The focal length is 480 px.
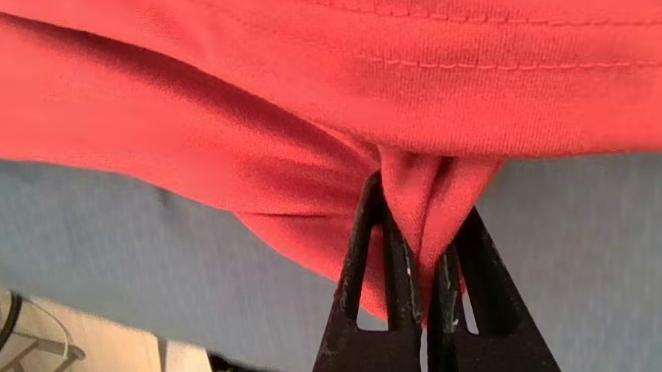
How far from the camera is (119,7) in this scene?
12.3 cm

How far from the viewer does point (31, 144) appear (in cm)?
15.7

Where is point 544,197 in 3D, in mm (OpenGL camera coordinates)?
(55, -3, -119)

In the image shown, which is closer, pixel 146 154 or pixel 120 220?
pixel 146 154

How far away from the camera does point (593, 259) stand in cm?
12.3

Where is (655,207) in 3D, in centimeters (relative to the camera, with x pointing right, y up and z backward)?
(7.9, -0.5, -10.9)

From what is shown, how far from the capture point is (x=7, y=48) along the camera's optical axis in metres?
0.14

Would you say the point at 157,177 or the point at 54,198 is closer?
the point at 157,177

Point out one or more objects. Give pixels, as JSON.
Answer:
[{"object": "garment", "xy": [342, 24]}]

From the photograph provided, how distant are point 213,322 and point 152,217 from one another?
2.05 inches

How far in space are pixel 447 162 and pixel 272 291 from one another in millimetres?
101

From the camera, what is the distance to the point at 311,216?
13.5 cm

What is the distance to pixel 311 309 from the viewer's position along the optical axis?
0.18 meters

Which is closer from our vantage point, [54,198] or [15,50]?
[15,50]

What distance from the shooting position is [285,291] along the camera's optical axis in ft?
0.58

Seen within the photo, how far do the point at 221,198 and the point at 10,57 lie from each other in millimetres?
73

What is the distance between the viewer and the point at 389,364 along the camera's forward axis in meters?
0.08

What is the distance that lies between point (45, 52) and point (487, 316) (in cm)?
13.4
